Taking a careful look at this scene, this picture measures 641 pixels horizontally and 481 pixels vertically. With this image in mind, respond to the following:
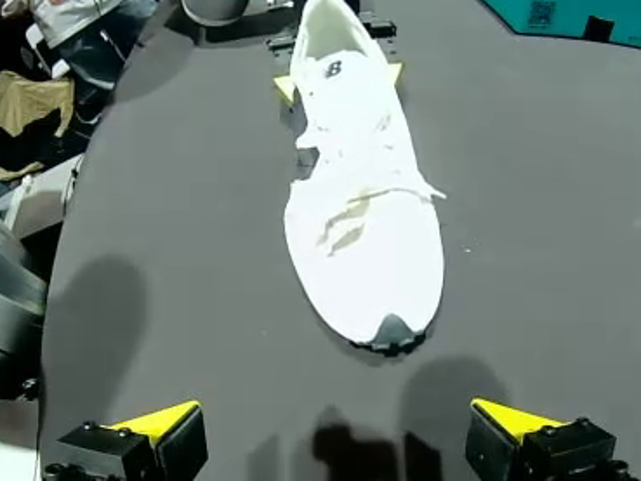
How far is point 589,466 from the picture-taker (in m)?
0.056

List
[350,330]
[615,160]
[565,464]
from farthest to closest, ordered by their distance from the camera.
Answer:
[615,160]
[350,330]
[565,464]

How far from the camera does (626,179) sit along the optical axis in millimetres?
274

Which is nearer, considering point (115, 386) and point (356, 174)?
point (356, 174)

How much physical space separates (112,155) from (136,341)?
261mm

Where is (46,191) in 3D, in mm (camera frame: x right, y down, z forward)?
(-720, -147, 767)

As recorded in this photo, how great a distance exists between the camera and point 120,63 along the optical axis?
1124 millimetres

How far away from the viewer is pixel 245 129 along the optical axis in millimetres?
379

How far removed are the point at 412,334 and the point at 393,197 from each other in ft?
0.269

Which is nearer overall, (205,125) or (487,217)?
(487,217)

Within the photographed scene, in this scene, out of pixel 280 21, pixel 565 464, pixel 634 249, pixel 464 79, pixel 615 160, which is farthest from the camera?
pixel 280 21

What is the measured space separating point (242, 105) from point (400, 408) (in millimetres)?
354

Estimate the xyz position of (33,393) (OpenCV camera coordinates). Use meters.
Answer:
(-0.607, 0.297, 0.546)

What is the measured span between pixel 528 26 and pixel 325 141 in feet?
1.327

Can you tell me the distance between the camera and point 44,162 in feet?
4.212

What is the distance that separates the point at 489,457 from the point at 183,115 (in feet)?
1.488

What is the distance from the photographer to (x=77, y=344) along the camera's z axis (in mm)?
287

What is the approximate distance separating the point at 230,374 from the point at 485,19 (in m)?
0.561

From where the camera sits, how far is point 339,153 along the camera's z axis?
0.233 metres

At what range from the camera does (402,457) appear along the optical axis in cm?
20.4

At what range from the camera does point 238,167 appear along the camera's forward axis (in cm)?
35.2

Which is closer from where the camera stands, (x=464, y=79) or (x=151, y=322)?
(x=151, y=322)

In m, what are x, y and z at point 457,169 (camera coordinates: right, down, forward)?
(0.120, -0.065, 0.308)
